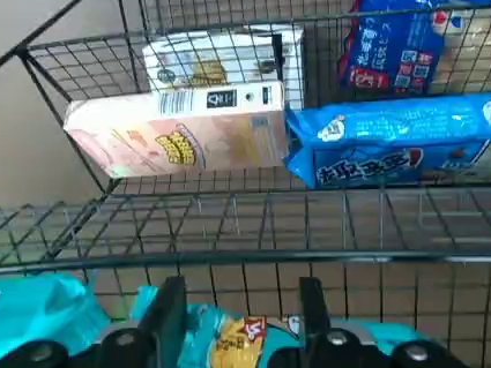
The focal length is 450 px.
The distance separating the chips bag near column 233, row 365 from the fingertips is 2.2 cm.
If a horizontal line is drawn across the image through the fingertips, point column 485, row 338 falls below it.
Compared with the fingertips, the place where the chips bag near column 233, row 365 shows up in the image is lower.
